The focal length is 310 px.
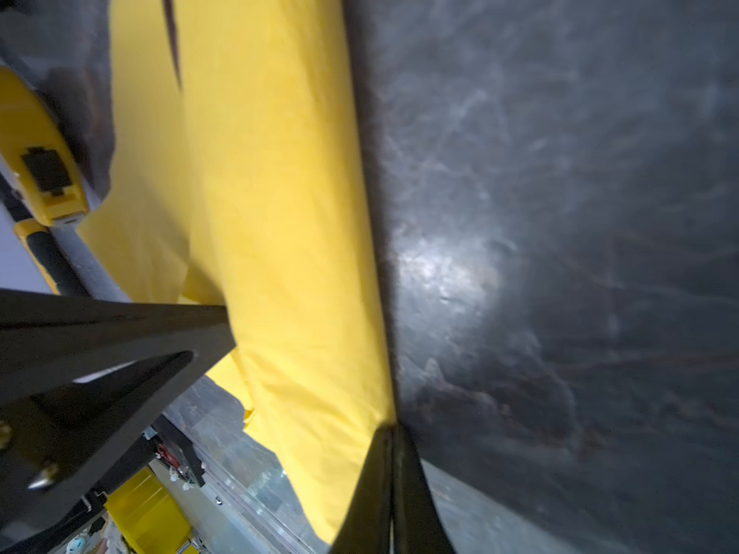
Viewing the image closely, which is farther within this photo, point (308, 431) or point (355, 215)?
point (308, 431)

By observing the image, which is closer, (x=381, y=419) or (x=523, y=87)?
(x=523, y=87)

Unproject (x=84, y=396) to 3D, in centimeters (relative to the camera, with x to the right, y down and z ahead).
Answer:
(-10.8, 4.2, 12.8)

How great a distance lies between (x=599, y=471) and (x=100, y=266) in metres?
0.308

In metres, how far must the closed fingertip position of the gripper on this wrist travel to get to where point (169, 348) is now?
0.081

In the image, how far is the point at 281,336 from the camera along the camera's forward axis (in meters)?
0.091

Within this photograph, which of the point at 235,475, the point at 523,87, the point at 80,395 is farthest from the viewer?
the point at 235,475

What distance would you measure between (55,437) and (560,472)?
0.498 feet

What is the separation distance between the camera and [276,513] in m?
0.240

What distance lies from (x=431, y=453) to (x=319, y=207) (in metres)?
0.074

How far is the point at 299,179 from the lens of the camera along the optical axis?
66mm

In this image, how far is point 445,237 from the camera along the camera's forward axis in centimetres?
6.0

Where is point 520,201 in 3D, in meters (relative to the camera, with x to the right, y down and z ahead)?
(0.025, -0.012, 0.049)

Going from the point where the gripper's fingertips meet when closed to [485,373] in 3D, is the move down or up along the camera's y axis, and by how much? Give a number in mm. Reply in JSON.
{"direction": "up", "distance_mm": 27}

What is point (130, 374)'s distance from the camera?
5.08 inches

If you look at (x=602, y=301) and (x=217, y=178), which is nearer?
(x=602, y=301)

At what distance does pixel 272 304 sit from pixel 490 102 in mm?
69

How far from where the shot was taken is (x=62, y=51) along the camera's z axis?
0.127 m

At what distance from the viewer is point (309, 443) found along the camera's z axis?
107 mm

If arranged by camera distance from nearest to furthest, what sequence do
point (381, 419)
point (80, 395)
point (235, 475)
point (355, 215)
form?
point (355, 215), point (381, 419), point (80, 395), point (235, 475)

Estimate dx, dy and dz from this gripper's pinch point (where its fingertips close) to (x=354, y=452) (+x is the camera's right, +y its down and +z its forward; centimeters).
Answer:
(-1.0, 0.4, 0.4)

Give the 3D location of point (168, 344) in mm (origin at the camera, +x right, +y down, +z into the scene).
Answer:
(-69, 21, 113)

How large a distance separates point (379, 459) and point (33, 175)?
0.185 meters

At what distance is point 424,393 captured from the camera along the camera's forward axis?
0.083m

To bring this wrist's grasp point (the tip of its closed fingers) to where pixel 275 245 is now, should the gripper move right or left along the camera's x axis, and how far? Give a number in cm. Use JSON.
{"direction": "left", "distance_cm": 2.8}

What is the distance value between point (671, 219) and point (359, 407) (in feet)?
0.260

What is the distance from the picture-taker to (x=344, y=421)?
0.315 ft
